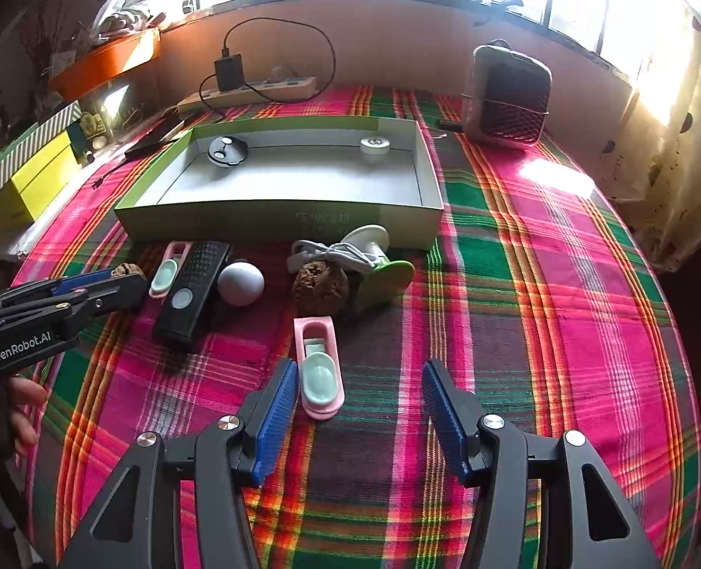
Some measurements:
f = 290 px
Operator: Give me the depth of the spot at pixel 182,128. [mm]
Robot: Estimated at 348 mm.
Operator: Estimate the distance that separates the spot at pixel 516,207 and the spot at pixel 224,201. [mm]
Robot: That's roughly 239 mm.
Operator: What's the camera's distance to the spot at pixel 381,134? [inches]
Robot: Somewhere near 10.3 in.
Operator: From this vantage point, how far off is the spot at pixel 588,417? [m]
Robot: Around 0.114 m.
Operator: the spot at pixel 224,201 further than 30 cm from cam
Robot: no
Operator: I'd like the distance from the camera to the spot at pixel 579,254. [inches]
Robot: About 7.7 in.
